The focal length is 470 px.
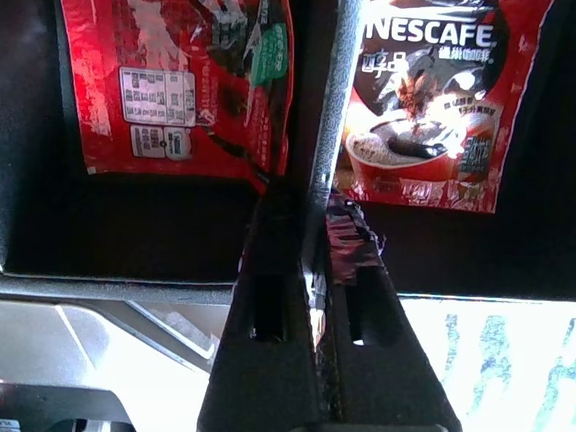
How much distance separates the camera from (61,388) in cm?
38.8

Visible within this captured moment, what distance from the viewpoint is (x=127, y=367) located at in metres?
0.385

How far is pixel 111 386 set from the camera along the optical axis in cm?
39.0

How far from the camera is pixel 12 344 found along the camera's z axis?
37.3cm

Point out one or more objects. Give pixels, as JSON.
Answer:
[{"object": "red packet", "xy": [183, 74]}, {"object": "Nescafe packet", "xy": [432, 95]}]

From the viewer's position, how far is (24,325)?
36.7cm
